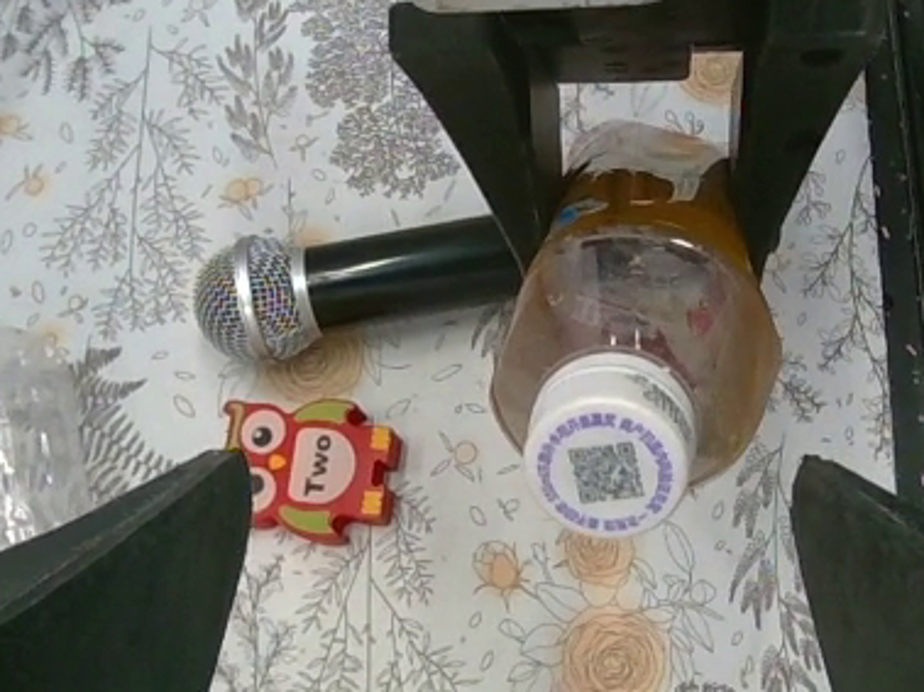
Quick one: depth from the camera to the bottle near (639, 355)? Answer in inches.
Approx. 7.0 inches
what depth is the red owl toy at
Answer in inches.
Approx. 14.5 inches
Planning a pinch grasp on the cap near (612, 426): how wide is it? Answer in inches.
Approx. 1.1 inches
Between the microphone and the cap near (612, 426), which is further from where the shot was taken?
The microphone
